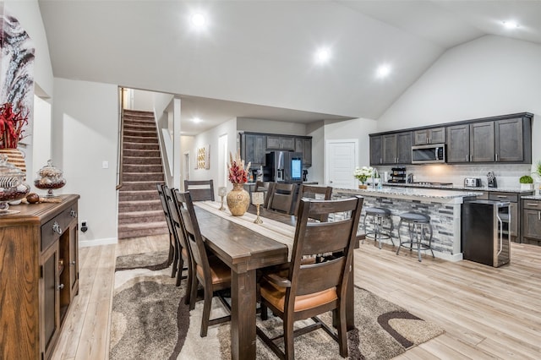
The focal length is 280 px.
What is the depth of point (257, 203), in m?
2.262
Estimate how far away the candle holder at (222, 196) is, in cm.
291.0
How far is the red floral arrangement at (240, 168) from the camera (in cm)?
251.6
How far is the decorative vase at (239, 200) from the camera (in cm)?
254.5
